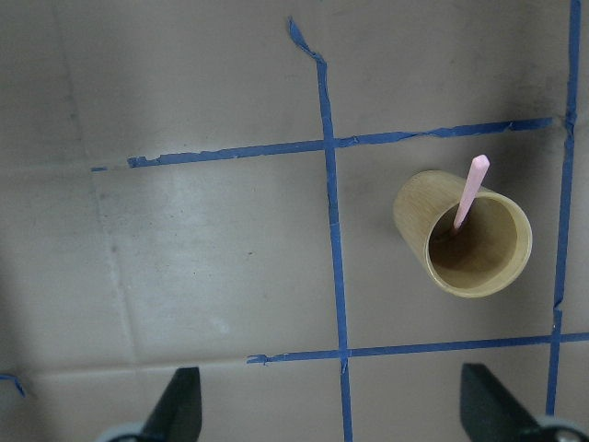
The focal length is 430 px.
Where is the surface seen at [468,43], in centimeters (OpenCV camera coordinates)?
(15.9, -16.4, 39.9)

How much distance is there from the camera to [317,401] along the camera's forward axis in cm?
50.6

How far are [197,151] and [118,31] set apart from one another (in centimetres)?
13.4

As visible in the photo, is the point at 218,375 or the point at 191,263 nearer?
the point at 191,263

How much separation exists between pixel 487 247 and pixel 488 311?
0.424 feet

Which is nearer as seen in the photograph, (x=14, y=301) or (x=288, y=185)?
(x=288, y=185)

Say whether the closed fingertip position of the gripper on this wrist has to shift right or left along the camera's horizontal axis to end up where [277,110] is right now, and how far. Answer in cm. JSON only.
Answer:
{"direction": "left", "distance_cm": 3.3}

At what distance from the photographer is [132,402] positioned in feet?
1.697

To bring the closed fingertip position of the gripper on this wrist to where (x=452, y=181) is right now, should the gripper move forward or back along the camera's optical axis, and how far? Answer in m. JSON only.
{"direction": "forward", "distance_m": 0.197}

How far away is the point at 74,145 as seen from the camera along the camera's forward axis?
0.438m

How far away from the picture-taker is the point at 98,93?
42.4 centimetres

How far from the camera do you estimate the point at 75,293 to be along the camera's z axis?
482mm

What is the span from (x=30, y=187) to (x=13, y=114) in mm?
76

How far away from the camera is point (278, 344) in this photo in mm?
488

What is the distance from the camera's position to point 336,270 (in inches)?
18.21

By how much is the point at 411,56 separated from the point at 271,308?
0.980 ft

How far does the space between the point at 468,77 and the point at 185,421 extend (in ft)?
1.295

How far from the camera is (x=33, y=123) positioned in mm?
434

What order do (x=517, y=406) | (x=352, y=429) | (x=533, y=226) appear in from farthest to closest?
(x=352, y=429) → (x=533, y=226) → (x=517, y=406)

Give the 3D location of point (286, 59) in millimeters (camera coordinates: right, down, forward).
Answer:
(-13, -153, 409)

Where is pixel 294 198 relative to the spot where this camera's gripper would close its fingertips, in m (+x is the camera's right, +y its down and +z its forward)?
(-0.017, -0.081, 0.284)

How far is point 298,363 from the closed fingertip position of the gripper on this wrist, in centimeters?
35.1

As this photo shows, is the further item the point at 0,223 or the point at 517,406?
the point at 0,223

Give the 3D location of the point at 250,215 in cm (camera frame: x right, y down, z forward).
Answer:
(-5.2, -0.4, 45.0)

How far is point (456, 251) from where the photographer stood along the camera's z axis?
0.413 meters

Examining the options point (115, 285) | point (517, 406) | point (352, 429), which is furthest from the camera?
point (352, 429)

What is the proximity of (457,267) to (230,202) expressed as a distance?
233mm
